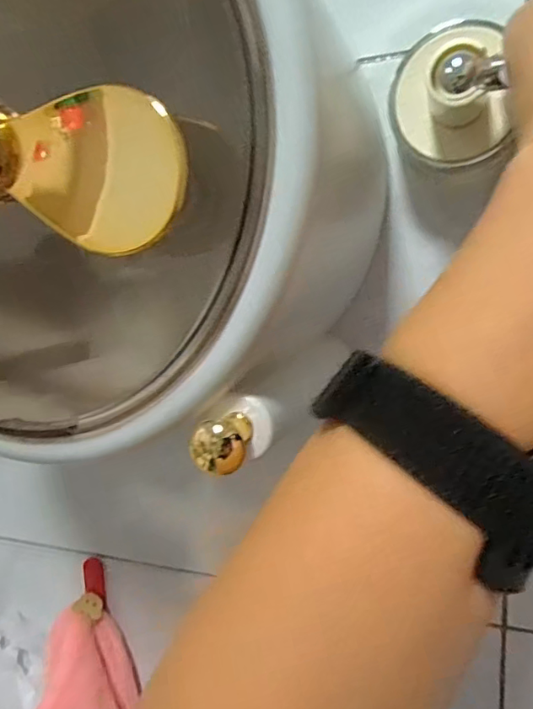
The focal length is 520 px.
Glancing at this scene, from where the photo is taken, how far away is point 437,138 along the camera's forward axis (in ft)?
0.762

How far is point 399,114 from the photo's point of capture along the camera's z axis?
0.232 m

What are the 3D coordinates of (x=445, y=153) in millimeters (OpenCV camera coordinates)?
(80, -89, 233)

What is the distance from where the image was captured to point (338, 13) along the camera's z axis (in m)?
0.256

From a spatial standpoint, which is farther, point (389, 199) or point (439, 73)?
point (389, 199)

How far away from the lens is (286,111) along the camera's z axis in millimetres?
146

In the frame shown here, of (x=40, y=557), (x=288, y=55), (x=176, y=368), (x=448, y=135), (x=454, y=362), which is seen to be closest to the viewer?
(x=454, y=362)

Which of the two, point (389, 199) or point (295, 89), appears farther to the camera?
point (389, 199)

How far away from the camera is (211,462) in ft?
0.536

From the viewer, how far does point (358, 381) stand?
130 mm

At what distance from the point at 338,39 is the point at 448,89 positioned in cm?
8.6

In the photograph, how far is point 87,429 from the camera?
0.616 feet

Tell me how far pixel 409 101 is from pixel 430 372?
0.520 feet

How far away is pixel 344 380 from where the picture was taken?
5.15 inches

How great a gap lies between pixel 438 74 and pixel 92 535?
0.359 m

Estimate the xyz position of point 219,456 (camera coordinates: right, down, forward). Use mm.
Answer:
(-15, 32, 162)

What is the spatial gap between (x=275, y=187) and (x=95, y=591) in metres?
0.337

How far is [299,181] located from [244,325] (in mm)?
46

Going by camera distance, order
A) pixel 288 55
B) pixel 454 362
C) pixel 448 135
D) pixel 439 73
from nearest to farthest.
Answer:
1. pixel 454 362
2. pixel 288 55
3. pixel 439 73
4. pixel 448 135

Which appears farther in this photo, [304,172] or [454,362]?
[304,172]

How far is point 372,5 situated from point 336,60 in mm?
30

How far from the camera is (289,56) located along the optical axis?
0.470ft

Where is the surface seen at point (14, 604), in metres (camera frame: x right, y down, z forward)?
(-0.195, 0.194, 0.407)
